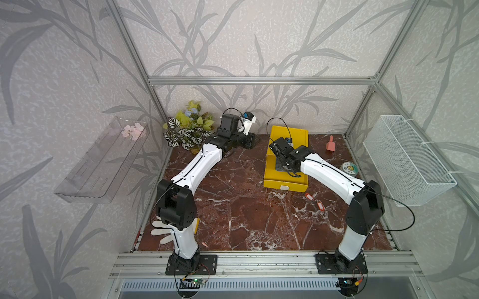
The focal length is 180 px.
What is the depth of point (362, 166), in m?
1.117
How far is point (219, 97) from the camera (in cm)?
106.1
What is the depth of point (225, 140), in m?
0.622
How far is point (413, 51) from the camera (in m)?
0.772
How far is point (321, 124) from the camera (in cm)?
122.3
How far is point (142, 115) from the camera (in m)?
0.956
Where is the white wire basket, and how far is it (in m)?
(424, 179), 0.589 m
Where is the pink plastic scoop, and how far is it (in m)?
(330, 145), 1.156 m
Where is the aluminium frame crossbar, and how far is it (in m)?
(153, 81), 0.952 m
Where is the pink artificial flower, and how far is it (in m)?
(134, 131), 0.782 m
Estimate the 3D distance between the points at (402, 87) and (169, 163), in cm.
125.7
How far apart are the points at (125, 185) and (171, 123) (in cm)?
34.8
